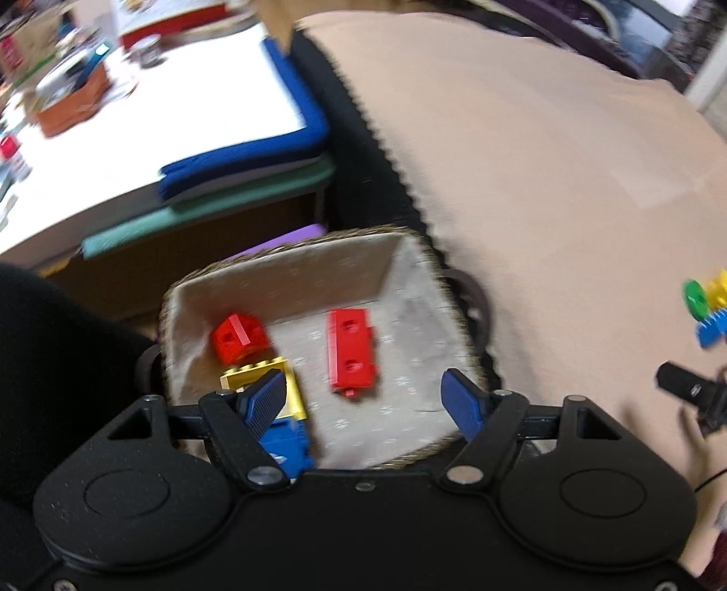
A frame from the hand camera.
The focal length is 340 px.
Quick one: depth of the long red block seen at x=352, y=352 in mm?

299

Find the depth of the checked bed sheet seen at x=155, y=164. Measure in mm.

no checked bed sheet in this image

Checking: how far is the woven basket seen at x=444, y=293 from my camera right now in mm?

278

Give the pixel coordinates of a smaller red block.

x=240, y=338

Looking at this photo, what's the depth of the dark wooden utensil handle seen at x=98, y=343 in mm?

dark wooden utensil handle not found

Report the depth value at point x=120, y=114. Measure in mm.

380

